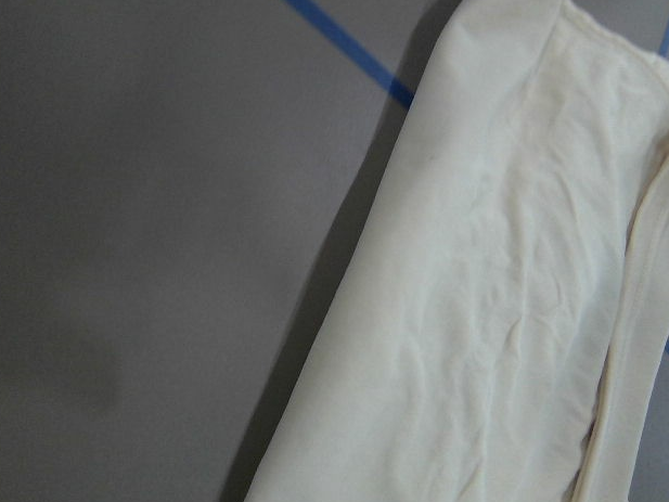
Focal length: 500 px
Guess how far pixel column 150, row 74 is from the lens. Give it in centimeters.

18.6 centimeters, roughly.

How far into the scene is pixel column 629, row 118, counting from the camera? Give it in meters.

Maybe 0.334 meters.

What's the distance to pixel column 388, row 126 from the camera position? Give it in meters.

0.239 meters from the camera.

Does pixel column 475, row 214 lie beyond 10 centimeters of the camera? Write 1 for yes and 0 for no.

1

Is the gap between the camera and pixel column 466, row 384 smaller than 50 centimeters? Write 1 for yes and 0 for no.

1

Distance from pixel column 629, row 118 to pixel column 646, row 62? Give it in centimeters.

It's about 4.6 centimeters.

